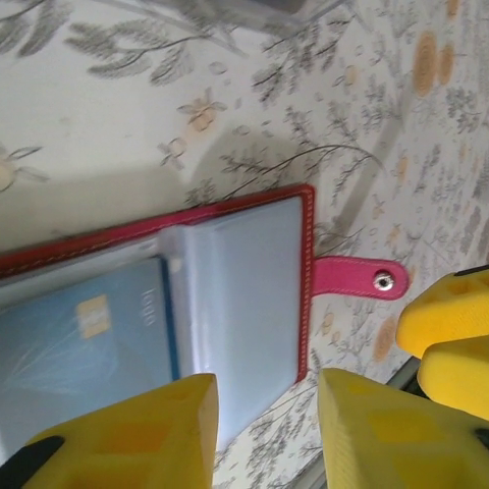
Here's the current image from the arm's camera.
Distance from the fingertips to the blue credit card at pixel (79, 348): 2 inches.
